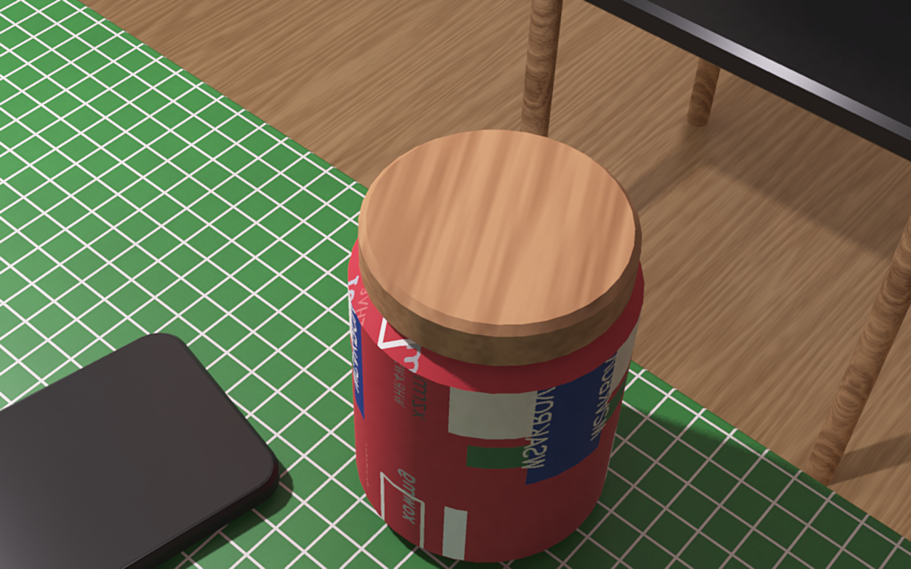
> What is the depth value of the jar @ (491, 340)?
30.6 centimeters
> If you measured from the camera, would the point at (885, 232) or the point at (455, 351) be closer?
The point at (455, 351)
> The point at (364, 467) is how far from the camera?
38.2 centimeters
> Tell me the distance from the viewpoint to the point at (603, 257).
32.0 centimeters
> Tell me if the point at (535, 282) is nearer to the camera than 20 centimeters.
No
